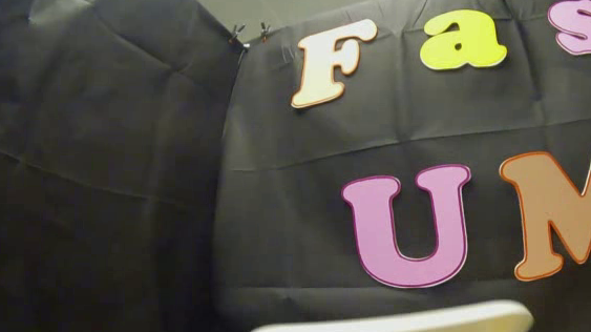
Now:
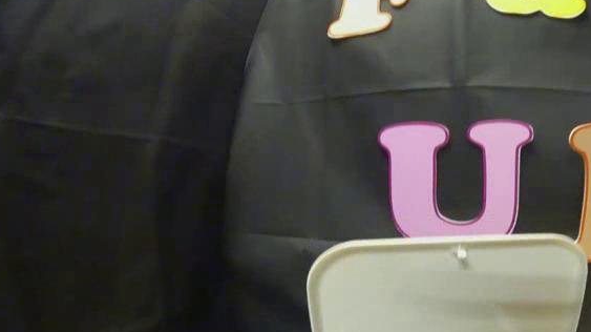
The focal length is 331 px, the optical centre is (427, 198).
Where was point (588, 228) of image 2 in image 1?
[531, 248]
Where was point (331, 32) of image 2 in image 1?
[294, 102]
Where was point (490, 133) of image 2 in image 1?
[434, 178]
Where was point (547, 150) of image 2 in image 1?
[485, 185]
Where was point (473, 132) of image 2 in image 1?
[420, 179]
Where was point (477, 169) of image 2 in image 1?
[427, 211]
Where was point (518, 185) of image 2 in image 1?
[463, 220]
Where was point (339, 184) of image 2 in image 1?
[312, 235]
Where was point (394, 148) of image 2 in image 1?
[355, 202]
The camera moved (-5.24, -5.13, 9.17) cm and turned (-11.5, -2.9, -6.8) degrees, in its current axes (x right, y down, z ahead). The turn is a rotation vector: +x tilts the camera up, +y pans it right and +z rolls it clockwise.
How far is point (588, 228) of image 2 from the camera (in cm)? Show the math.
Same point in image 1: (531, 248)
Lens distortion: too large to triangulate
Estimated depth ≈ 57.0 cm
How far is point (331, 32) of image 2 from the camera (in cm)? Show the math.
Same point in image 1: (294, 102)
Lens distortion: too large to triangulate
Estimated depth ≈ 69.4 cm
